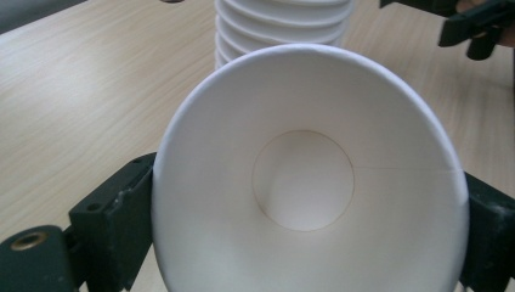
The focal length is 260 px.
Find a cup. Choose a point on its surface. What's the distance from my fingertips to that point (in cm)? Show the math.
Where the fingertips would meet: pixel (280, 163), depth ≈ 11.4 cm
Cup: pixel (310, 183), depth ≈ 10.3 cm
Ahead = object depth − fingertip depth = 10.3 − 11.4 = -1.1 cm
Right of the fingertips ≈ 1.1 cm
Down from the fingertips ≈ 0.7 cm
Distance = √(ahead² + right² + down²) = √((-1.1)² + 1.1² + 0.7²) = 1.7 cm
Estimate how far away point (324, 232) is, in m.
0.101
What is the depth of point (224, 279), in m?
0.084
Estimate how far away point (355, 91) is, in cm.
7.8
